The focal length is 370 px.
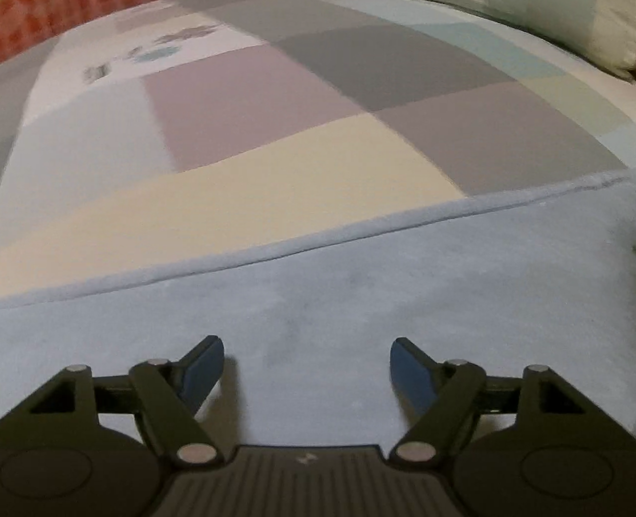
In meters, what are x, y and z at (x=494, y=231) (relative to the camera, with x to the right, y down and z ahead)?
(0.105, -0.016, 0.203)

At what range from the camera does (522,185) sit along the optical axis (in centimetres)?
22.8

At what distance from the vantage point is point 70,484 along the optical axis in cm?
4.3

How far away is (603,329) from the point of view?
16.1cm

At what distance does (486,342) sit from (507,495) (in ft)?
0.412

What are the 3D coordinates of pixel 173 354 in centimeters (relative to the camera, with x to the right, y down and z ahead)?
(-6.3, 4.2, 15.1)

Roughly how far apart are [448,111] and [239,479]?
0.977 feet

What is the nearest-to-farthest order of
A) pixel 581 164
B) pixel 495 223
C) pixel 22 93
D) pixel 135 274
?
pixel 135 274 < pixel 495 223 < pixel 581 164 < pixel 22 93

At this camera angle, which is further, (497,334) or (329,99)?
(329,99)

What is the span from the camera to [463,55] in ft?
1.185

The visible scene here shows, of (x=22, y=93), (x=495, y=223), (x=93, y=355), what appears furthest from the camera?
(x=22, y=93)

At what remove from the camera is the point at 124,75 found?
30.7cm

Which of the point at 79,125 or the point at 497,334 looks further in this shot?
the point at 79,125

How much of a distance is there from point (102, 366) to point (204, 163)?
0.455ft

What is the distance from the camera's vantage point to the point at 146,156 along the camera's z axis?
227mm

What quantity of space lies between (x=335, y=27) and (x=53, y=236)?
0.379 metres

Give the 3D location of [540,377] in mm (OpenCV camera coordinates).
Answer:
(61, 32, 85)

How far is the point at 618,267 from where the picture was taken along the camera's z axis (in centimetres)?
18.8

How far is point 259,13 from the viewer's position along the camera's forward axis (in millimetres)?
420

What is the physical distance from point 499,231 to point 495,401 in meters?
0.139

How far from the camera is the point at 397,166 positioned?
0.229m

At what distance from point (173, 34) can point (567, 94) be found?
1.580ft

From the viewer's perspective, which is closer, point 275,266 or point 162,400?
point 162,400
